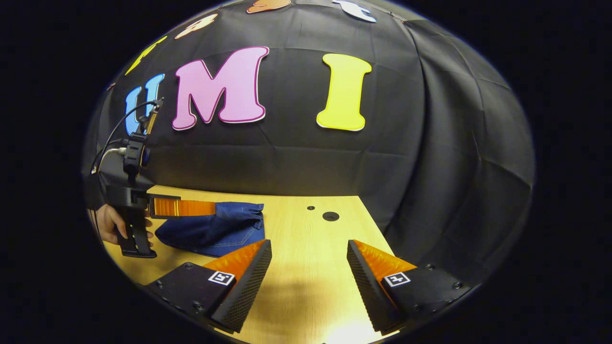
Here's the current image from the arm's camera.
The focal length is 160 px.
(1) distance camera the surface at (398, 241)
Report lengths in centimetres. Just the number.
Solution: 58.2
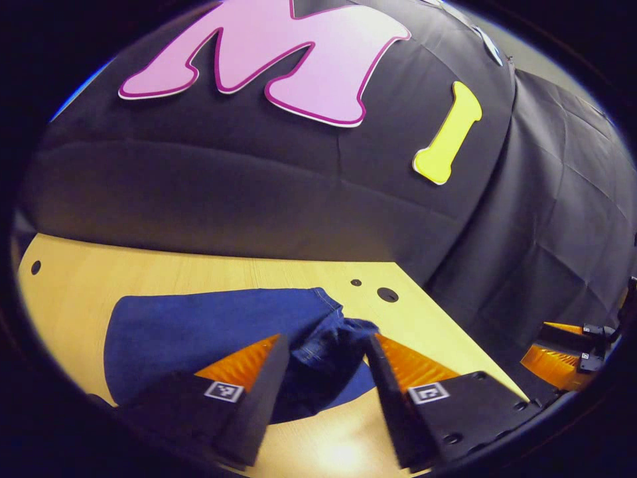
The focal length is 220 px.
(2) distance camera the surface at (277, 165)
Report lengths in centimetres. Just the number.
Solution: 31.6
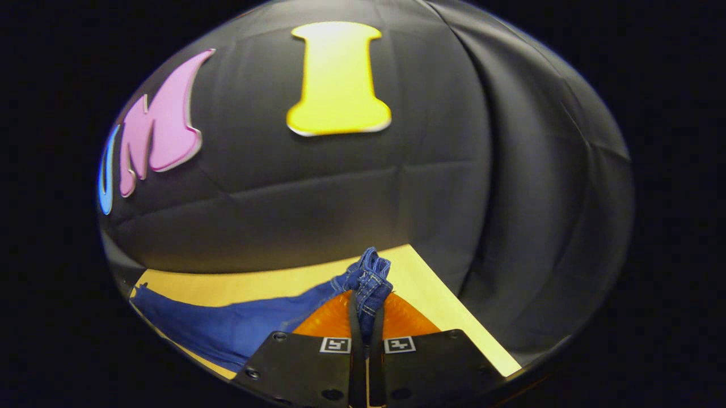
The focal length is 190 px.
(3) distance camera the surface at (394, 219)
Report lengths in centimetres. Just the number.
Solution: 35.1
